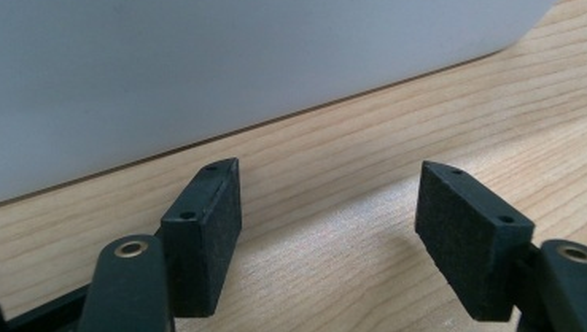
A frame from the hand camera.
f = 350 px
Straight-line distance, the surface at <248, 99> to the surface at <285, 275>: 55 mm.
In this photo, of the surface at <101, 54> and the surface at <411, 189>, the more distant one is the surface at <411, 189>.
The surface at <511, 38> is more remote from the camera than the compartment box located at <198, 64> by 65 mm.
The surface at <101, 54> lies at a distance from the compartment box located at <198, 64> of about 22 mm.
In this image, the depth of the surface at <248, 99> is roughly 109 mm.
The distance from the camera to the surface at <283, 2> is 82 mm.
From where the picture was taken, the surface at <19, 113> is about 78 mm away.
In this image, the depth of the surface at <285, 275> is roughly 101 mm.
